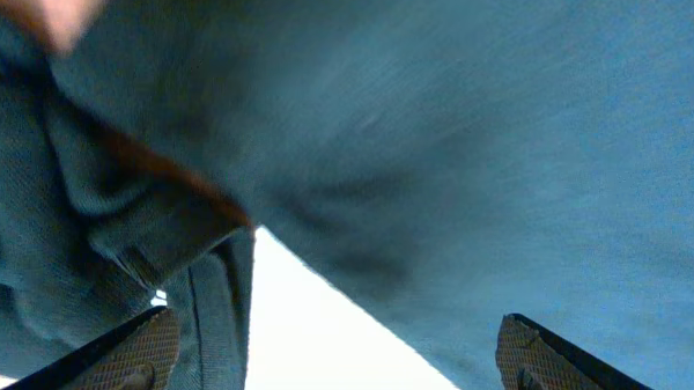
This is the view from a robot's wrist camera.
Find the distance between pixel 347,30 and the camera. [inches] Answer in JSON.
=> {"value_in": 4.1}
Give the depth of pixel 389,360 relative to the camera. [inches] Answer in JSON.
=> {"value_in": 6.5}
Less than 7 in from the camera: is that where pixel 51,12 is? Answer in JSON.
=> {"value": true}
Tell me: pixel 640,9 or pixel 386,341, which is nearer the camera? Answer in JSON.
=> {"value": "pixel 640,9"}
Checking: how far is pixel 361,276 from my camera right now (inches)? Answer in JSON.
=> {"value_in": 5.7}
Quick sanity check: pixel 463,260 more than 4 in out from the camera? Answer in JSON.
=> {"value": true}
